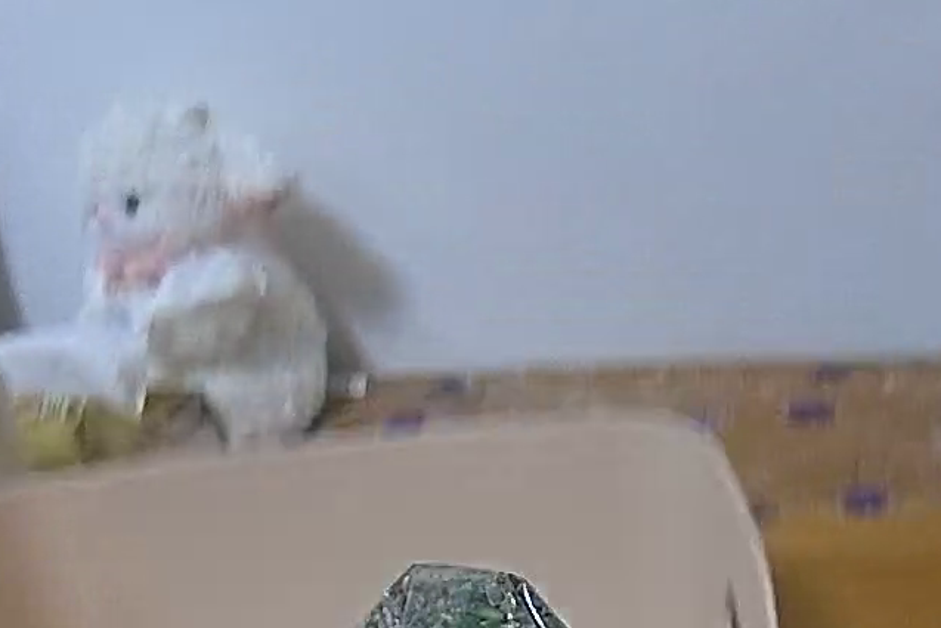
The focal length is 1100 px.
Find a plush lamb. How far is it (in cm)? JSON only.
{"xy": [201, 309], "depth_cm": 62.8}
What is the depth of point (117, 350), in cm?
59.8
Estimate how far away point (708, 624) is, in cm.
37.4
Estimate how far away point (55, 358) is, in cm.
59.1
